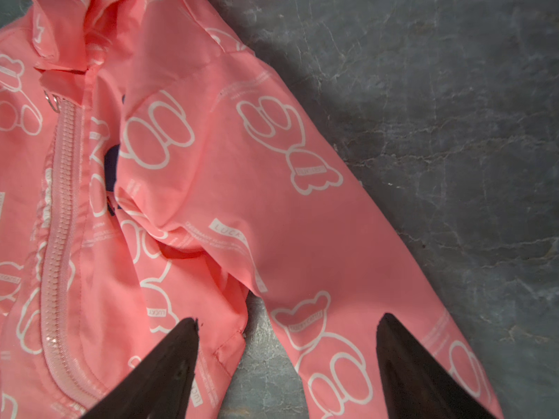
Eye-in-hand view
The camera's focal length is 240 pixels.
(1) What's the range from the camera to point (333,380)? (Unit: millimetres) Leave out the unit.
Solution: 125
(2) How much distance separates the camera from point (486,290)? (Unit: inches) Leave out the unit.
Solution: 5.9
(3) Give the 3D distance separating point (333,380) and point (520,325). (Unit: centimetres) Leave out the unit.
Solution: 12.6
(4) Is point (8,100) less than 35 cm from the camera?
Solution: Yes.
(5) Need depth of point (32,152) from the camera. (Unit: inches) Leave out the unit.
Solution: 8.2
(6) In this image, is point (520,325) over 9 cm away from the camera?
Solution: Yes.
